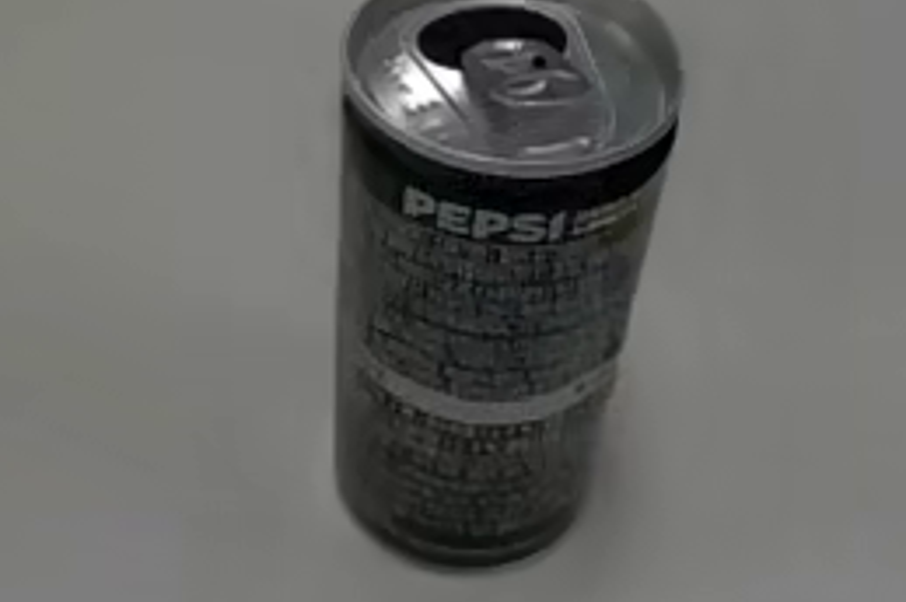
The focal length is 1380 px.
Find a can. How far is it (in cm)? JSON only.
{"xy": [501, 271], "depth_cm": 20.7}
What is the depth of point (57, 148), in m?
0.352
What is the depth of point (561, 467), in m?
0.250
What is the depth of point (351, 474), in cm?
26.7
